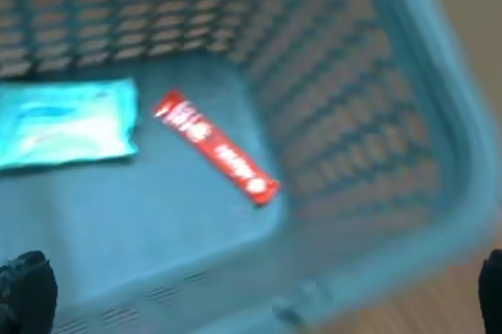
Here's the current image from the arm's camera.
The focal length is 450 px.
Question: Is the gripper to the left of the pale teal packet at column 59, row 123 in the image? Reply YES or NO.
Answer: NO.

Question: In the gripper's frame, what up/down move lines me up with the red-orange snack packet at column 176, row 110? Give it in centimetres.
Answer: 13.3 centimetres down.

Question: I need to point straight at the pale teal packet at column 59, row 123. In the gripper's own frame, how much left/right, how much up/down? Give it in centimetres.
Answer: 19.8 centimetres left, 11.4 centimetres down.

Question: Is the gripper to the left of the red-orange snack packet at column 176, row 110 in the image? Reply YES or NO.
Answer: NO.

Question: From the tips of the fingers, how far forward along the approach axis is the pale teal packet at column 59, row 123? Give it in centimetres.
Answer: About 29.8 centimetres.

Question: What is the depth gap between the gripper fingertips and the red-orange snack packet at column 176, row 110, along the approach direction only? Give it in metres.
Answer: About 0.365 metres.

